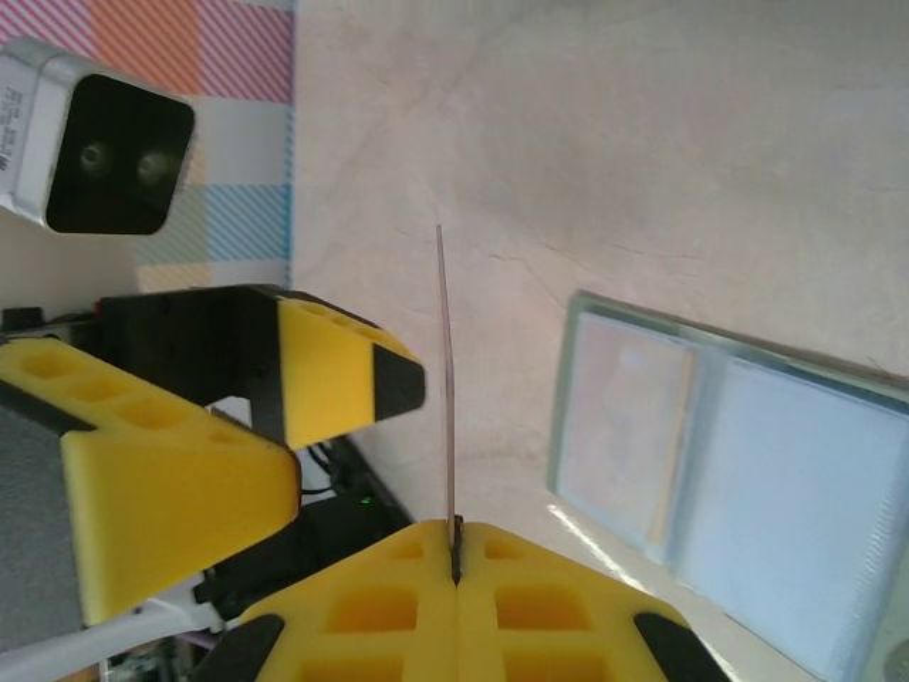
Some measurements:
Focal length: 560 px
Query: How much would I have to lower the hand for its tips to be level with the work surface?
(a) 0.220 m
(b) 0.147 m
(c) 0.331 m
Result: b
